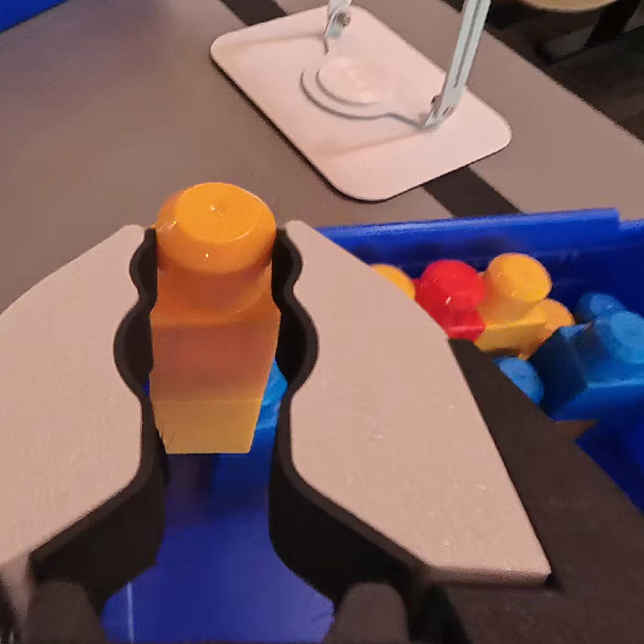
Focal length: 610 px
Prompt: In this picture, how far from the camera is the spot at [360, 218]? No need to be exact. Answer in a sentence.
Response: The spot at [360, 218] appears at a camera distance of 43 centimetres.

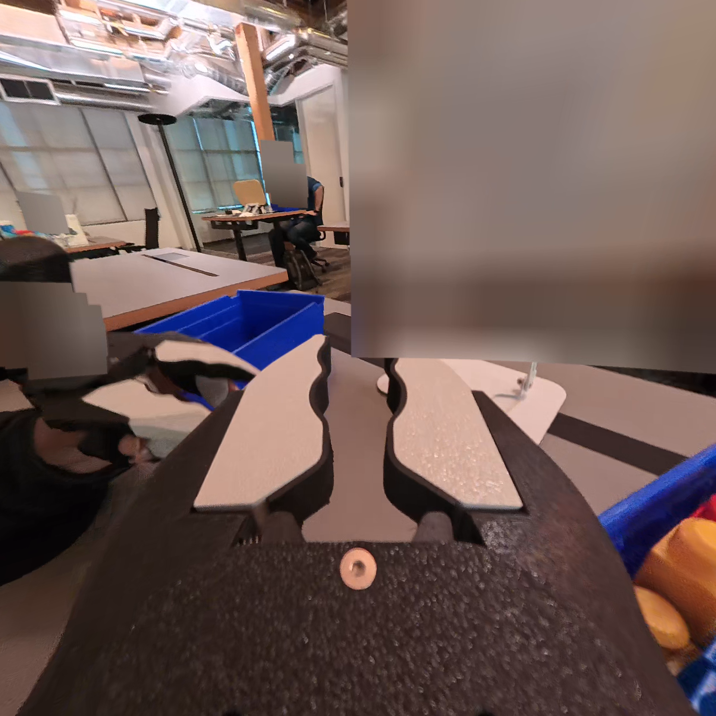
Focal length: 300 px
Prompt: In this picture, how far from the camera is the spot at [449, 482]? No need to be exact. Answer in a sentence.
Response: The spot at [449, 482] appears at a camera distance of 7 centimetres.

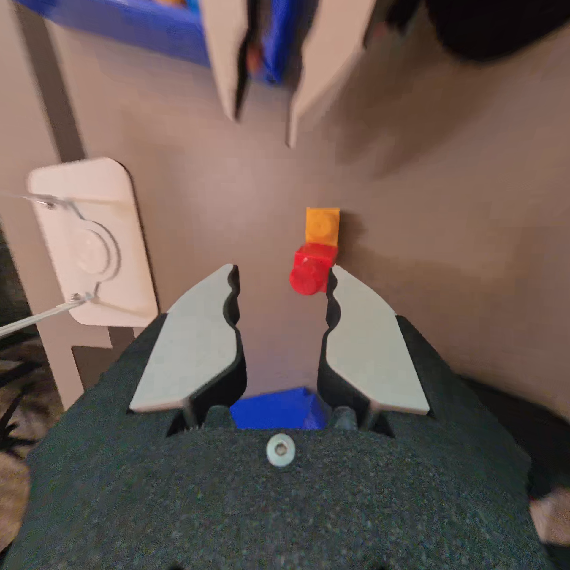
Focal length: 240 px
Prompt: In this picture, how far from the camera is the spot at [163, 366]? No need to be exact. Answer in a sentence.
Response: The spot at [163, 366] appears at a camera distance of 7 centimetres.

